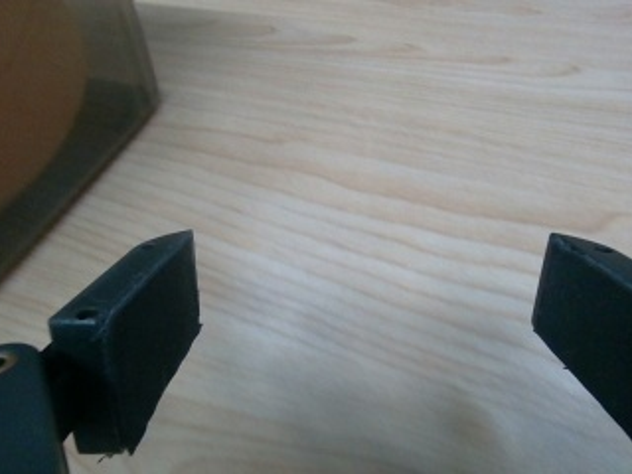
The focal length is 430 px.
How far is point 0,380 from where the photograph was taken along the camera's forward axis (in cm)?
5.6

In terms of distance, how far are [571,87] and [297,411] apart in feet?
0.630

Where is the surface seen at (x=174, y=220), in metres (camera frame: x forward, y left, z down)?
(0.166, 0.054, -0.006)

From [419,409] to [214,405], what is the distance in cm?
5.7

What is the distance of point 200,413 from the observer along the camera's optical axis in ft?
0.394

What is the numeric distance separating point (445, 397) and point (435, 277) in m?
0.039

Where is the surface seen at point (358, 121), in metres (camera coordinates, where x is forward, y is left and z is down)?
(0.196, -0.020, -0.053)

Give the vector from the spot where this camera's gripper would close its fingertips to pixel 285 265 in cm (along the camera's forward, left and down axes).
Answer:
(3.7, 2.1, 0.3)

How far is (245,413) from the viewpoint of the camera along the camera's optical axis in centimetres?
11.9

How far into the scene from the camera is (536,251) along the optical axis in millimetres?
145

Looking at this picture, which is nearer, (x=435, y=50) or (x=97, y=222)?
(x=97, y=222)

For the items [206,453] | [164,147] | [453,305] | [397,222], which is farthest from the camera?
[164,147]

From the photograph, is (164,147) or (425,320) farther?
(164,147)

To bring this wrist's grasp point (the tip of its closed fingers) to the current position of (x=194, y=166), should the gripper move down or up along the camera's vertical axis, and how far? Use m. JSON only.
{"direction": "up", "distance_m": 0.037}

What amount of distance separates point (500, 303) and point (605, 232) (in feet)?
0.167

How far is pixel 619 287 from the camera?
72 millimetres

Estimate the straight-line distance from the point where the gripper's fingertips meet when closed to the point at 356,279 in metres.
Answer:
0.032

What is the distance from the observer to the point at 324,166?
0.179m

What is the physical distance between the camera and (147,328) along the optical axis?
0.074 metres

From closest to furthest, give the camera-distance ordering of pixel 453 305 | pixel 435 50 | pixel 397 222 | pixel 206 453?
pixel 206 453 < pixel 453 305 < pixel 397 222 < pixel 435 50

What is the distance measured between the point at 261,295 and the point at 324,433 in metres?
0.048

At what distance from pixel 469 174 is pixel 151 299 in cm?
13.5

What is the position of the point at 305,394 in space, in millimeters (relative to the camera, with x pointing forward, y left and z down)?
(121, 3, 44)

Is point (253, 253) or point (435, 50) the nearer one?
point (253, 253)

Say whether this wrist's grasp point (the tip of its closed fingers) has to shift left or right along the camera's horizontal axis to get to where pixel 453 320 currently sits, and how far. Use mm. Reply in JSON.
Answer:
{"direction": "right", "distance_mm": 32}

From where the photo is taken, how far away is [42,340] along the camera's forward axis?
0.138 metres

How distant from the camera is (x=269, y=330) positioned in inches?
5.29
